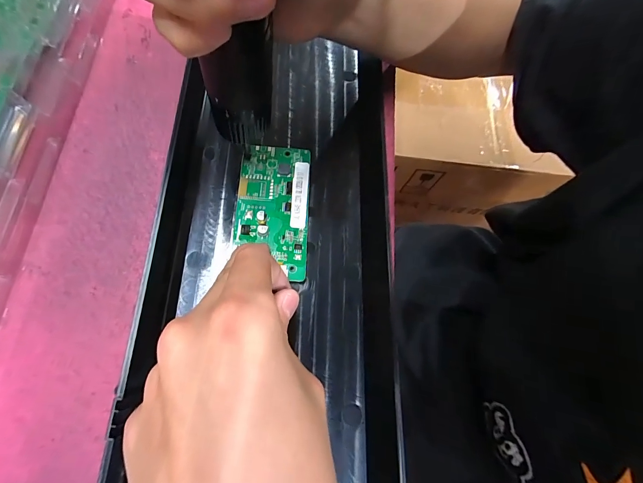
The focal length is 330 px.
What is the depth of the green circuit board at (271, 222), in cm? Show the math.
Edges: (297, 148), (292, 282)
Physical span ~ 9.0 cm
Span in pixels = sqrt((297 - 292)**2 + (282 - 148)**2) = 134 px
Distance = focal length * physical span / span in pixels = 330 * 9.0 / 134 = 22.2 cm
